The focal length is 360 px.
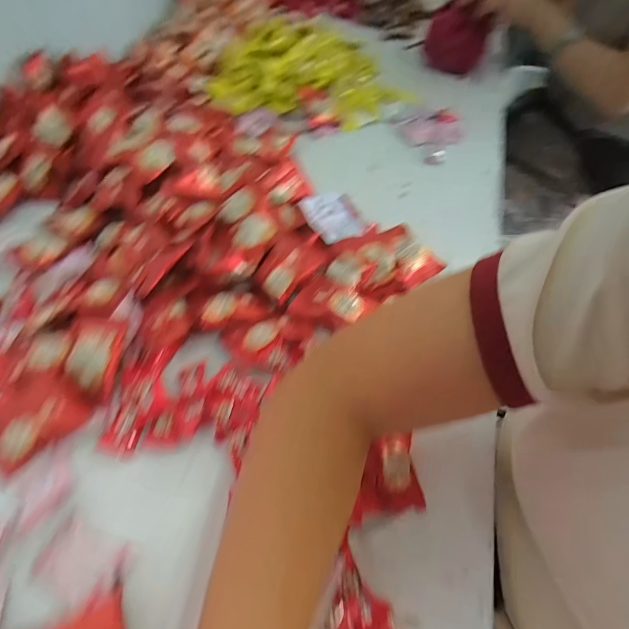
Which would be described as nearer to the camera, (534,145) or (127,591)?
(127,591)

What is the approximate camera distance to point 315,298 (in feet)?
1.18

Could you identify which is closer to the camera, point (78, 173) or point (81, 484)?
point (81, 484)

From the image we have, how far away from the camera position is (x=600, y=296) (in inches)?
6.04

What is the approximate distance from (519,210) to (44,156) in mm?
895

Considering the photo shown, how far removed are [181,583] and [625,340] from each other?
0.30m

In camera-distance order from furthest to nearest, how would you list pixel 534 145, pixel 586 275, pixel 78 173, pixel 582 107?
pixel 534 145 → pixel 582 107 → pixel 78 173 → pixel 586 275

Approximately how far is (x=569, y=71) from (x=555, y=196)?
0.861 feet

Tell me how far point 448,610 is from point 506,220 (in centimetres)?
81.8

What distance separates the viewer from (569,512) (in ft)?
0.67

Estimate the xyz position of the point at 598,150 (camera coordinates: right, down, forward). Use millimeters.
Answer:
(615, -357, 784)

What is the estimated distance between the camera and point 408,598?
9.52 inches

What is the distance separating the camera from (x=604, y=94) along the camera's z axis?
2.202ft

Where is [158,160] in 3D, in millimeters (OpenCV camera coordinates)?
(-181, -179, 420)

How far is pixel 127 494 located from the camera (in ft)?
0.89

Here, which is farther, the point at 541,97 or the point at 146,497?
the point at 541,97

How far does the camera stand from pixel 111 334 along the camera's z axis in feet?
1.01

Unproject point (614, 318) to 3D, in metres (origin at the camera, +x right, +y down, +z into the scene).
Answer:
(0.129, 0.002, 0.155)

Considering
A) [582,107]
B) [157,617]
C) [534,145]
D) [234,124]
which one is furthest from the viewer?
[534,145]

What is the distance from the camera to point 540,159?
80.6 centimetres

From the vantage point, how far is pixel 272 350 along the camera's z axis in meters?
0.33

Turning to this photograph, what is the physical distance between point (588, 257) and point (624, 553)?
147 mm

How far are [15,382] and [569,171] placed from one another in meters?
1.04
